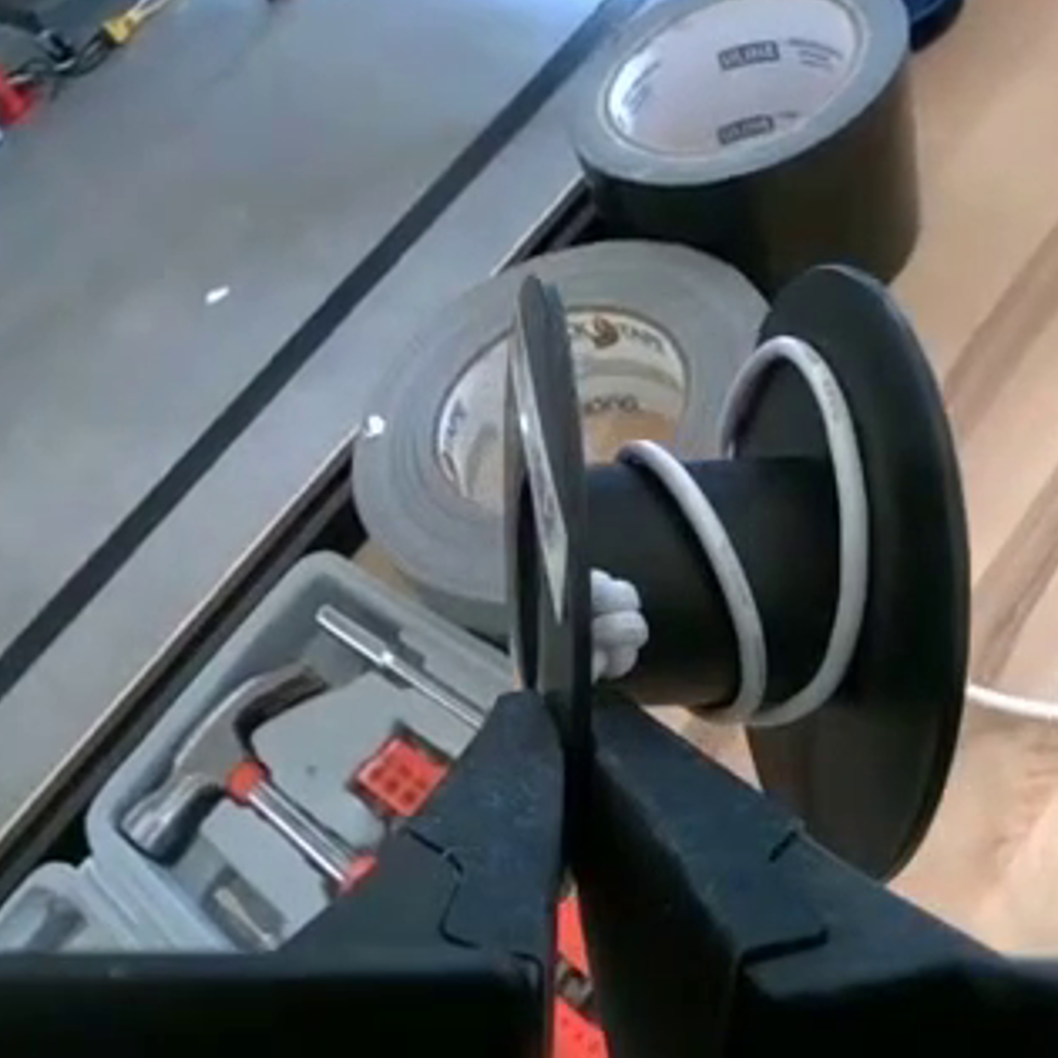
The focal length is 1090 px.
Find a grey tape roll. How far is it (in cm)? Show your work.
Pixel: (743, 119)
Opposite edges: (576, 142), (911, 117)
Apparent span = √((911 - 576)² + (142 - 117)²) = 336 px
Actual span ≈ 10.6 cm
Distance from the camera = focal length · actual span / apparent span = 1090 · 10.6 / 336 = 34.4 cm
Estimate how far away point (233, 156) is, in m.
2.40
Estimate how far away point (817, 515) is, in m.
0.13
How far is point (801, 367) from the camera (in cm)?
13.7
